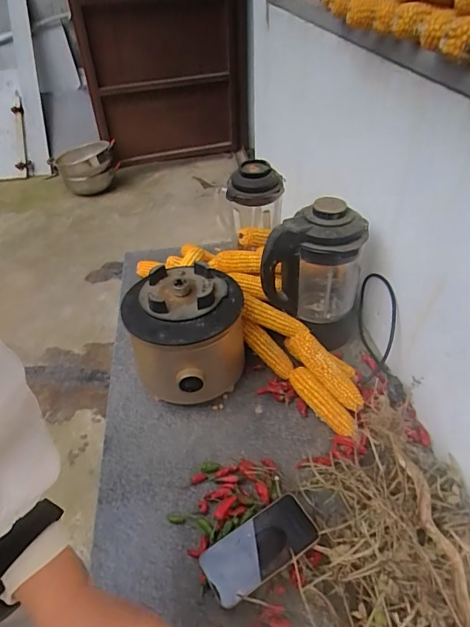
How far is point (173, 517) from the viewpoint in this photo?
650mm

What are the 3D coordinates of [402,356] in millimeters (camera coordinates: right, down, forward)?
(305, 79, 792)

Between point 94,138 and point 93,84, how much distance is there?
32.2 centimetres

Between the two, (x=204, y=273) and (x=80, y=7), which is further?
(x=80, y=7)

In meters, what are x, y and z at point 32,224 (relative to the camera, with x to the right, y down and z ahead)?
(-1.014, -0.445, 2.177)

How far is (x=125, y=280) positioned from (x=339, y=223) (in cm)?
58.6

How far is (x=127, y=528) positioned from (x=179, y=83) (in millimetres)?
2163

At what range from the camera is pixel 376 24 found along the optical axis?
0.72m

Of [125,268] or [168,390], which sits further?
[125,268]

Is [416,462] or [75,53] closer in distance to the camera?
[416,462]

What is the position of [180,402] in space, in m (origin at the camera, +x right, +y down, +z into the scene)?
(-0.097, 0.158, 0.775)

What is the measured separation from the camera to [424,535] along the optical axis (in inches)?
21.69

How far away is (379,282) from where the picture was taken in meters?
0.86

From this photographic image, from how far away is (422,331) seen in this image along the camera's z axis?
0.73 metres

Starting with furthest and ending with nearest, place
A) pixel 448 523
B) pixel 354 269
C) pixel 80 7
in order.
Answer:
pixel 80 7 > pixel 354 269 > pixel 448 523

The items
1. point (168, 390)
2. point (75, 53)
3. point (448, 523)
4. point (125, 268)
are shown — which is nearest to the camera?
point (448, 523)

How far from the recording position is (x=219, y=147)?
2684 millimetres

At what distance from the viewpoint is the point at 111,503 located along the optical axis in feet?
2.20

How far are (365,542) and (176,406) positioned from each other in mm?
389

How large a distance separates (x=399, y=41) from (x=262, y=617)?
0.86m

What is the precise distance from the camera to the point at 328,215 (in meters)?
0.76

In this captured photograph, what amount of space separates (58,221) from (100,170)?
0.38m

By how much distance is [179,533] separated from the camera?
2.072ft
